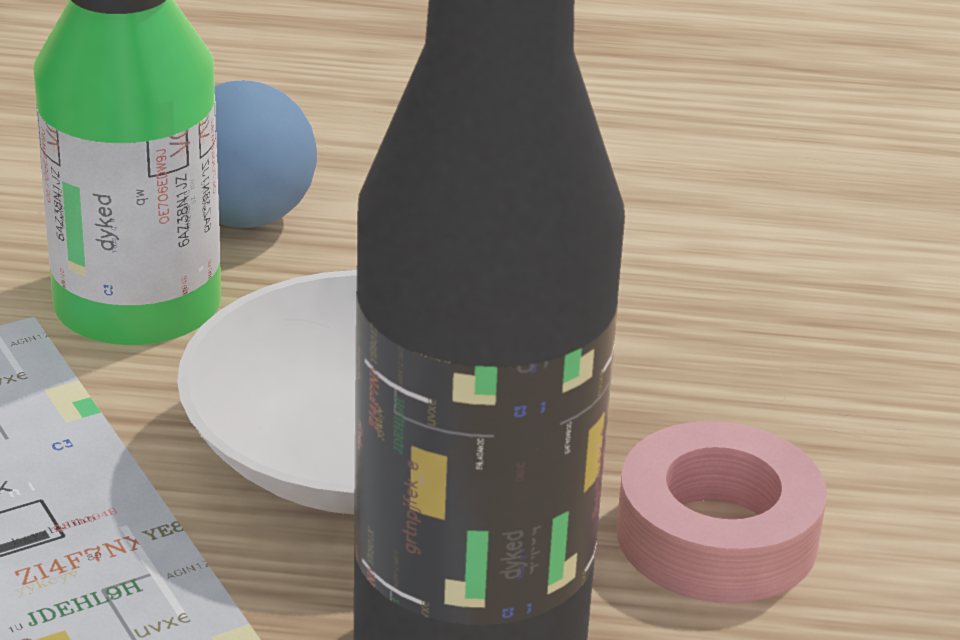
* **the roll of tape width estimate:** 5.5 cm
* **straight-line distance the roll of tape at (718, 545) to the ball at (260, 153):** 21.7 cm
